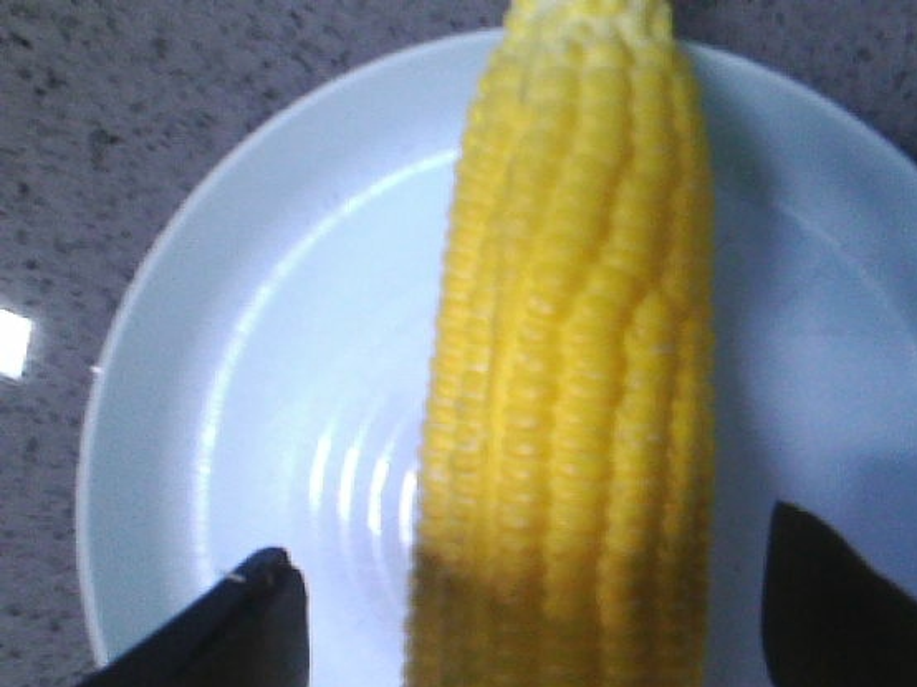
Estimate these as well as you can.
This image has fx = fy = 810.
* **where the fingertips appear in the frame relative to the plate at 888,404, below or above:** below
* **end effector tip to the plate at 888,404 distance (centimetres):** 7.5
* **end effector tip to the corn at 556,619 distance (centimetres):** 0.3
